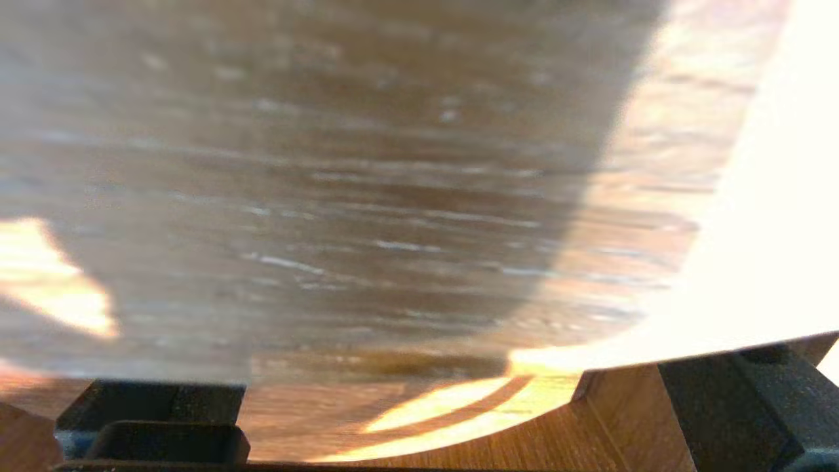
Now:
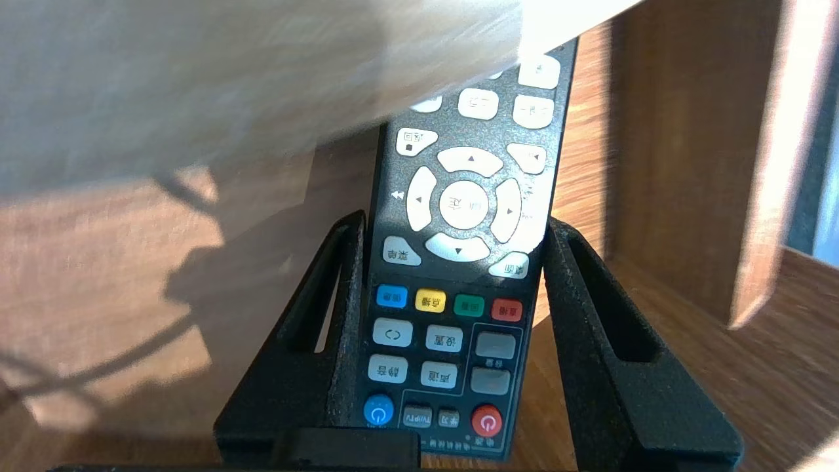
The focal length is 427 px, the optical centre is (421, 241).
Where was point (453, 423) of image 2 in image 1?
out of view
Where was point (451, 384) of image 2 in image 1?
out of view
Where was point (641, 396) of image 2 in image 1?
on the gripper
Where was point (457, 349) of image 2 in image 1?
out of view
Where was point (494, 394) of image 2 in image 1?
out of view
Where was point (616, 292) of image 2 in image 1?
on the gripper
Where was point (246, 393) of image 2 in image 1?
on the gripper
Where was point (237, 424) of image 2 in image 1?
on the gripper
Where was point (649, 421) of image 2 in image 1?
on the gripper
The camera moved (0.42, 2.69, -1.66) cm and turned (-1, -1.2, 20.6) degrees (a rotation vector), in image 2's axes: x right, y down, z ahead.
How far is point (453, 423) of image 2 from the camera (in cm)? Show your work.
Same point in image 1: out of view, so can't triangulate
Depth by eye ≈ 11.2 cm
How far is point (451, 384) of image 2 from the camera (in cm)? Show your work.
Same point in image 1: out of view, so can't triangulate
Depth by eye ≈ 11.1 cm
